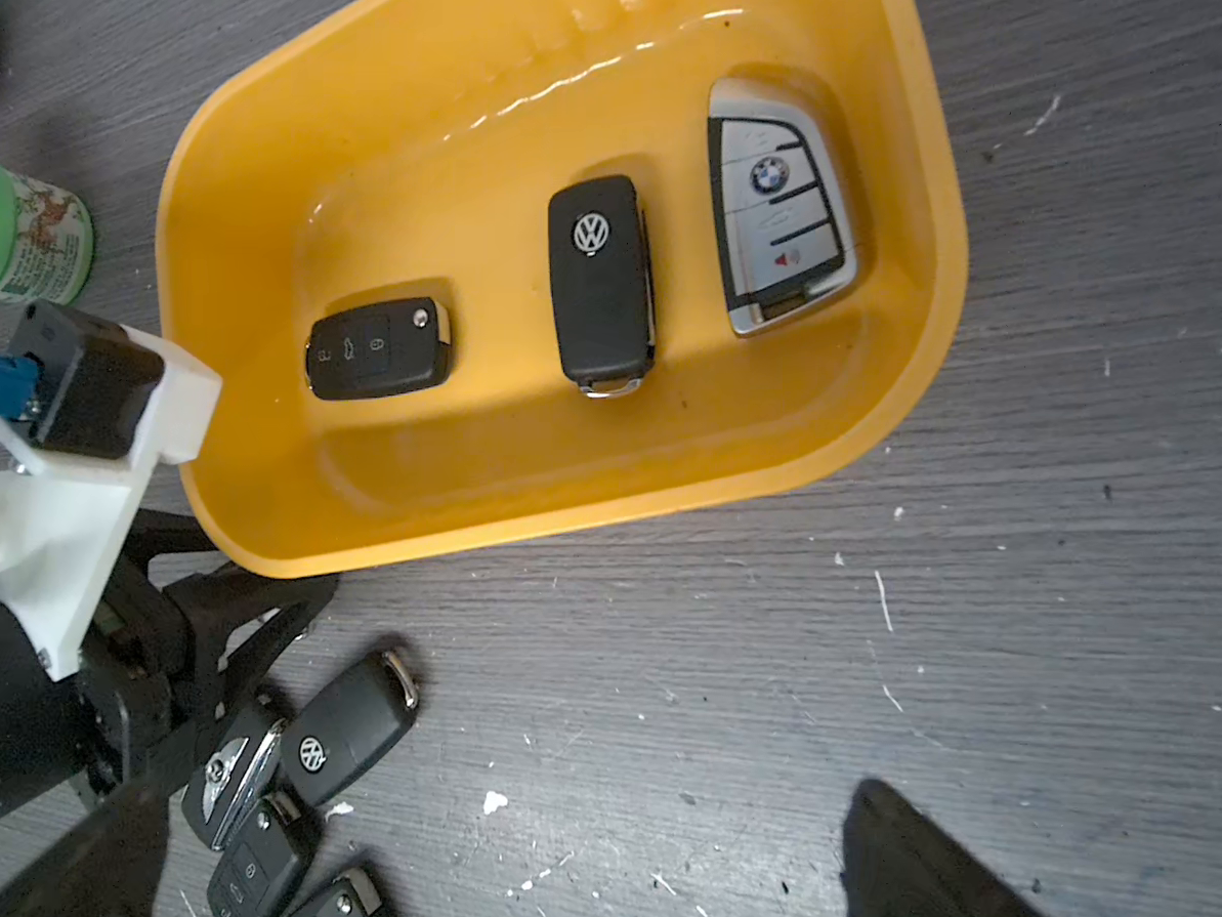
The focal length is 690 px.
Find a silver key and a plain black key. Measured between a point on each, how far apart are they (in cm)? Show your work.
Silver key: pixel (783, 225), depth ≈ 20.6 cm
Plain black key: pixel (598, 289), depth ≈ 22.9 cm
Offset in the image plane ≈ 5.5 cm
Depth offset = 22.9 - 20.6 = 2.3 cm
Total distance = sqrt(offset in the image plane^2 + depth offset^2) = sqrt(5.5^2 + 2.3^2) = 6.0 cm
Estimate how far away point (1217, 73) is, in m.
0.177
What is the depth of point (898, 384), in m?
0.150
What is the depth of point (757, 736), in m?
0.221
